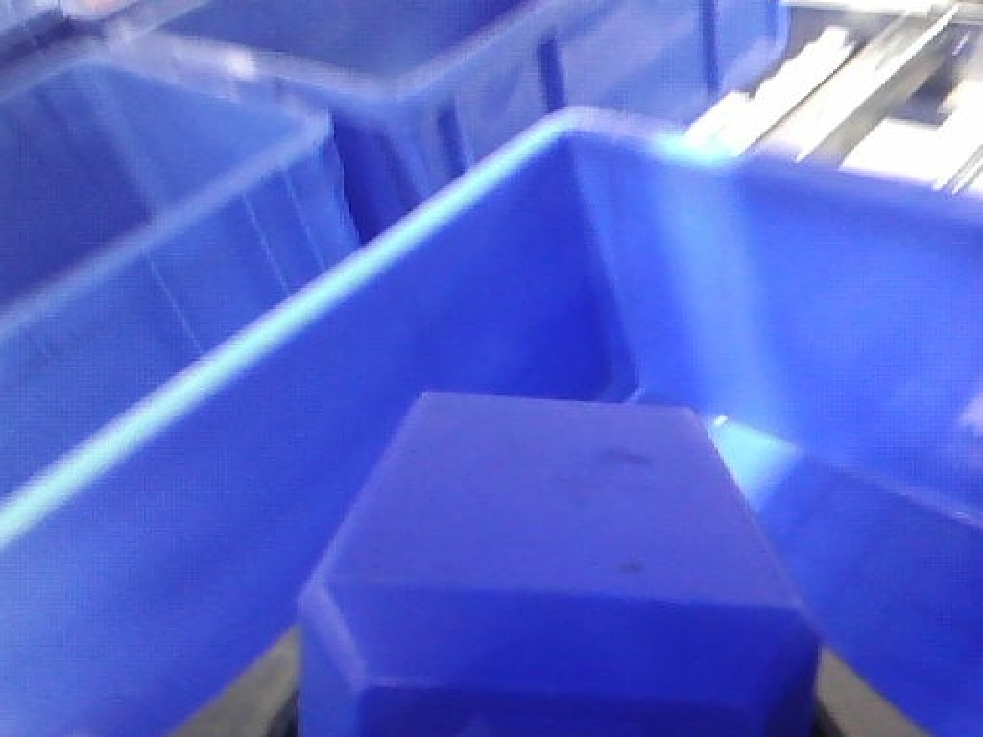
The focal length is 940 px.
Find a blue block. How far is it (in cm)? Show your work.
Pixel: (550, 603)
Edge pixels: (308, 655), (815, 655)
Span in pixels = 815 - 308 = 507 px
Real span ≈ 4.6 cm
Distance = focal length * real span / span in pixels = 940 * 4.6 / 507 = 8.5 cm
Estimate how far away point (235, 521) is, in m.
0.41
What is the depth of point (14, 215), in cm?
74.9
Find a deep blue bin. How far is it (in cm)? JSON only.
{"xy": [930, 363], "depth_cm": 41.9}
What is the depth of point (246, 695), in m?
0.10
